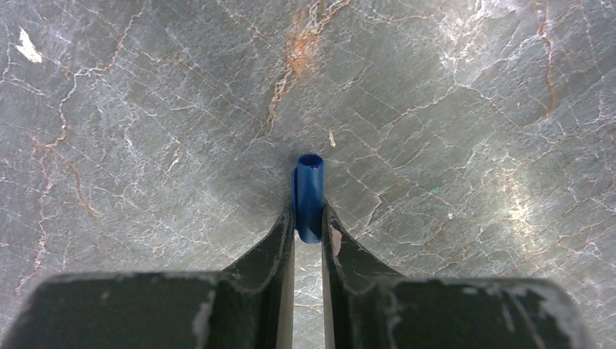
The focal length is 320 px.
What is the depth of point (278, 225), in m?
0.12
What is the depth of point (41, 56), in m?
0.11
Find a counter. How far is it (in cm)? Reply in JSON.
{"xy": [473, 110], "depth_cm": 12.4}
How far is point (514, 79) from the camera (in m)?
0.12
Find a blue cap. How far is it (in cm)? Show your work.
Pixel: (308, 193)
Opposite edges: (292, 198), (324, 198)
Apparent span = 324 − 292 = 32 px
True span ≈ 1.4 cm
Distance from the camera = focal length × true span ÷ apparent span = 320 × 1.4 ÷ 32 = 14.0 cm
